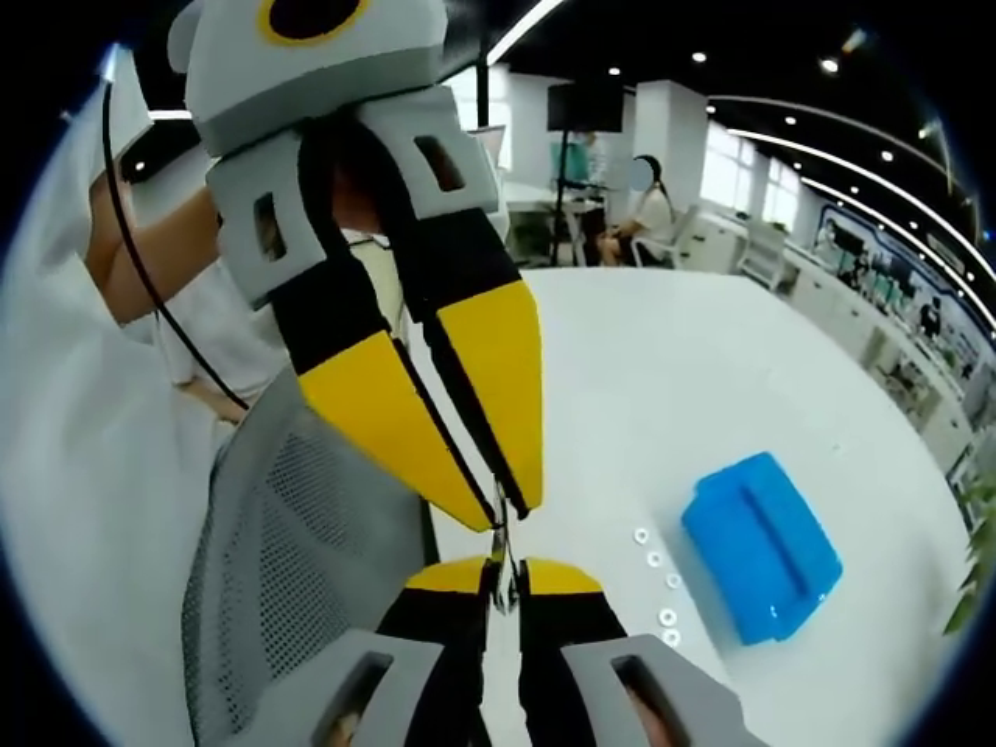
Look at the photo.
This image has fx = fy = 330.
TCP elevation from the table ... 13.7cm.
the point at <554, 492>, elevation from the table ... 0.0cm.
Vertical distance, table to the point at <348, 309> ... 24.1cm.
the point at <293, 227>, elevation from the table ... 25.8cm.
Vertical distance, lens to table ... 26.7cm.
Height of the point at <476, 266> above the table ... 24.4cm.
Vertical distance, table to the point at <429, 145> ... 27.2cm.
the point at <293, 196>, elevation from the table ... 26.6cm.
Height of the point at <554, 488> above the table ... 0.0cm.
